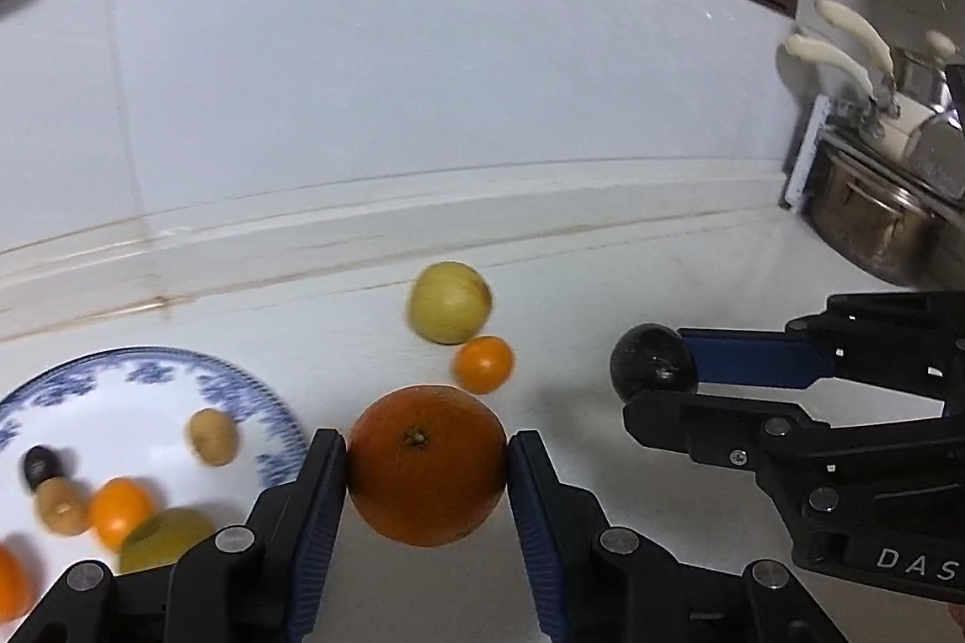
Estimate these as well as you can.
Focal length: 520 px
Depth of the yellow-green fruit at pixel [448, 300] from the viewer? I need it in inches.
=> In camera coordinates, the yellow-green fruit at pixel [448, 300] has a depth of 11.5 in.
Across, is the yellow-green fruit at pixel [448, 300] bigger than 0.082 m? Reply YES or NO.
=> NO
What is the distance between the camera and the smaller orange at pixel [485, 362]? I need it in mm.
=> The camera sees the smaller orange at pixel [485, 362] at a depth of 274 mm.
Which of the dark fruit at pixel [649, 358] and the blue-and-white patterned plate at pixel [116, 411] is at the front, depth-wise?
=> Checking the dark fruit at pixel [649, 358] against the blue-and-white patterned plate at pixel [116, 411], the one with less depth is the dark fruit.
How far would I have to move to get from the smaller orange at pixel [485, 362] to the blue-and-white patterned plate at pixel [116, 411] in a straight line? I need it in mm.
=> The smaller orange at pixel [485, 362] and the blue-and-white patterned plate at pixel [116, 411] are 207 mm apart.
